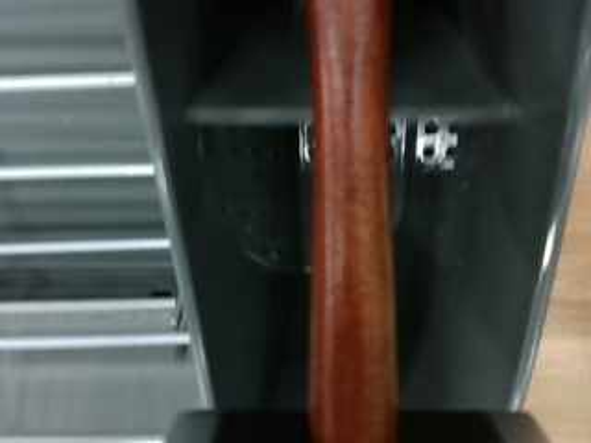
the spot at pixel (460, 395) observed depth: 13 centimeters.
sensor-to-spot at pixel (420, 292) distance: 16 centimeters.
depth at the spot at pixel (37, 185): 22 centimeters.
